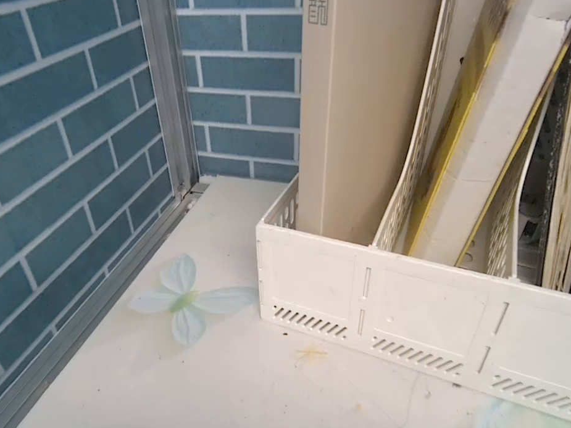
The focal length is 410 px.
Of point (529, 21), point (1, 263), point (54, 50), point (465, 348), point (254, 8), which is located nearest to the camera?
point (529, 21)

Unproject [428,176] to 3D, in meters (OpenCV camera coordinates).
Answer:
(0.112, -0.026, 0.344)

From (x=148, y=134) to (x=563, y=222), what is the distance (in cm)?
44.4

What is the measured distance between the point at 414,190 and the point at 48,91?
33.4 centimetres

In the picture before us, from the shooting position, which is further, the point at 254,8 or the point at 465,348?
the point at 254,8

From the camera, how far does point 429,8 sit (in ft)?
1.090

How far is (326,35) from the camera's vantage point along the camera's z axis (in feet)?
0.764

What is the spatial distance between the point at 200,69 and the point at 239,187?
0.155 metres

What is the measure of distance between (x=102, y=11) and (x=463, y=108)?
0.359m

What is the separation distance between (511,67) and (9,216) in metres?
0.383

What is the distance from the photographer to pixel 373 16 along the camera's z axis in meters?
0.262

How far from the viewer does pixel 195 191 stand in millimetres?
564

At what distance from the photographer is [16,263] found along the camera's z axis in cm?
35.0

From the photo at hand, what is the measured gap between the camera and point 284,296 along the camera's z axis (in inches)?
12.75

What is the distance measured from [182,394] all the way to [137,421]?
0.034 m

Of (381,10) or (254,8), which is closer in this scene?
(381,10)

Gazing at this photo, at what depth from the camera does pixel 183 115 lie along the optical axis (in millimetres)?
549

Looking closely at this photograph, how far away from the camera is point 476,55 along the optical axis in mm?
318

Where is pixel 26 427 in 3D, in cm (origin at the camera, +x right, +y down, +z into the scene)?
(-18.3, 14.0, 26.7)

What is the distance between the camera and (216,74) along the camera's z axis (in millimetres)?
547

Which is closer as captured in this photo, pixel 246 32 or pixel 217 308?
pixel 217 308

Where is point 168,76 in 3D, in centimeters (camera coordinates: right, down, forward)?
(-14.6, -15.4, 51.8)

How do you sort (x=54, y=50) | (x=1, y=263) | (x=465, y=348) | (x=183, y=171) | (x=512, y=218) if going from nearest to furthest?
(x=465, y=348) → (x=512, y=218) → (x=1, y=263) → (x=54, y=50) → (x=183, y=171)
